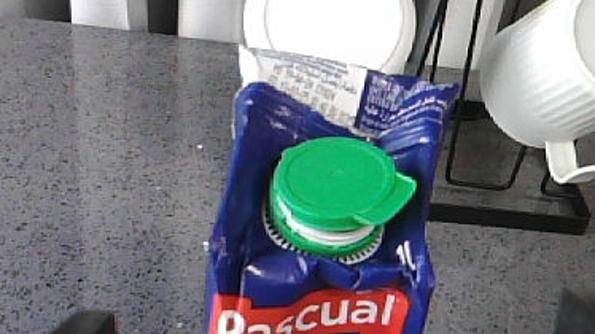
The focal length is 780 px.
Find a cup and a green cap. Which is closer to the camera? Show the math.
Cup: pixel (576, 69), depth ≈ 38.6 cm
Green cap: pixel (336, 186), depth ≈ 18.7 cm
Comparison: 18.7 < 38.6
Answer: green cap
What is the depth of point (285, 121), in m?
0.204
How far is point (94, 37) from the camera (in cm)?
59.9
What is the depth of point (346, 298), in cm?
19.3
